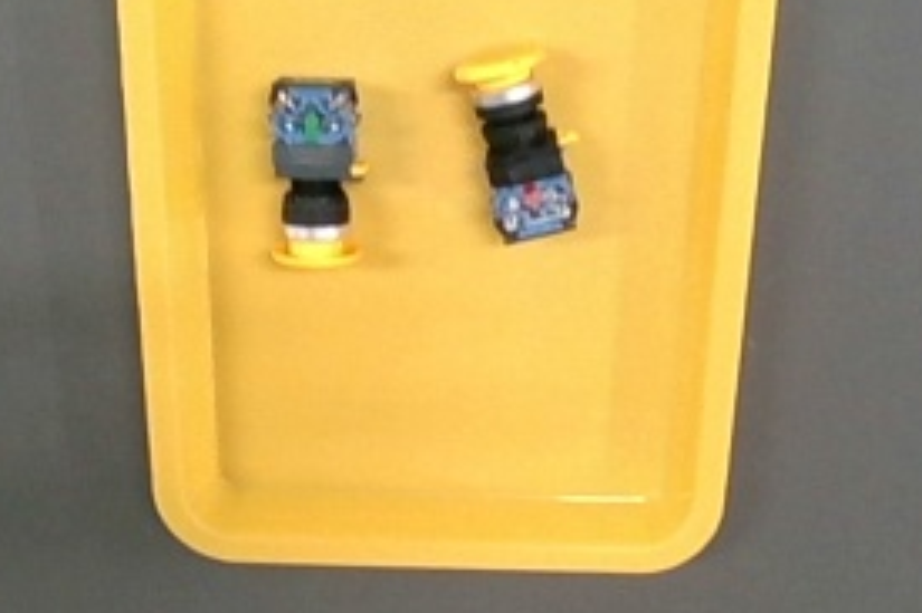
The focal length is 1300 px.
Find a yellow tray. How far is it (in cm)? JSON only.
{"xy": [447, 400], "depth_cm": 61.8}
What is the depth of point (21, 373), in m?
0.61
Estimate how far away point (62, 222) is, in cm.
58.6
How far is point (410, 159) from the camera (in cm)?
57.5
